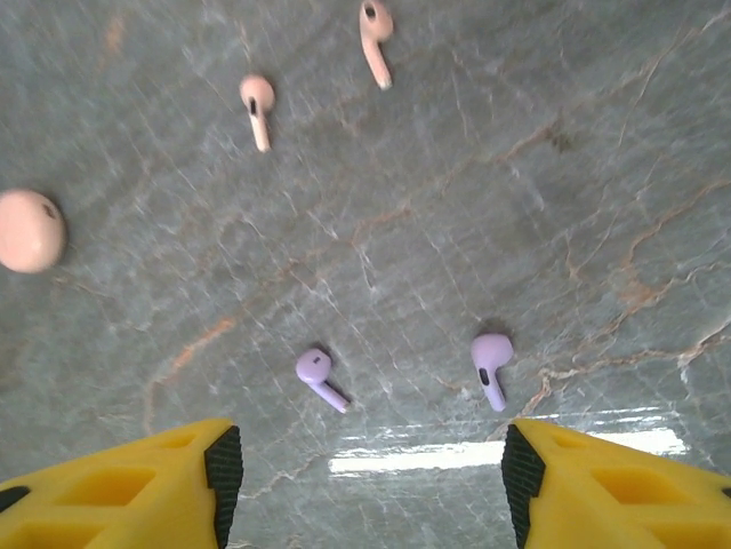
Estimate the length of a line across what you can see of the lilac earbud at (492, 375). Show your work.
Real span: about 3.1 cm
Endpoints: (492, 334), (492, 407)
Span in pixels = 407 - 334 = 73 px
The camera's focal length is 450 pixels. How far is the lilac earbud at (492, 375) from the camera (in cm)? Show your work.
Depth = focal length * real span / span in pixels = 450 * 3.1 / 73 = 19.1 cm
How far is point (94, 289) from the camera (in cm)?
26.8
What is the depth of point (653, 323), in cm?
16.3
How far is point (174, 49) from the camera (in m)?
0.227
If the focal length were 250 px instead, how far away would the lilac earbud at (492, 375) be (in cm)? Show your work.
Depth = focal length * real span / span in pixels = 250 * 3.1 / 73 = 10.6 cm
